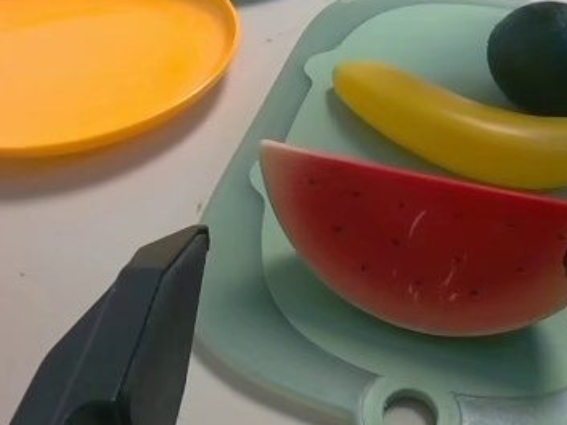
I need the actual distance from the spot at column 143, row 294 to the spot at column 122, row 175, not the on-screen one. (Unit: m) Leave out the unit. 0.235
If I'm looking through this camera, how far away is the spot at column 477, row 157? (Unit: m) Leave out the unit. 0.300
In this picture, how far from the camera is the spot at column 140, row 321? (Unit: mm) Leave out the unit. 93
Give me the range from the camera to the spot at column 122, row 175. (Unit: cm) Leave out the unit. 32.4
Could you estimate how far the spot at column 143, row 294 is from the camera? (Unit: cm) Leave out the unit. 9.9
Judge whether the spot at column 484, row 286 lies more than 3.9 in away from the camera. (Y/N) Y.
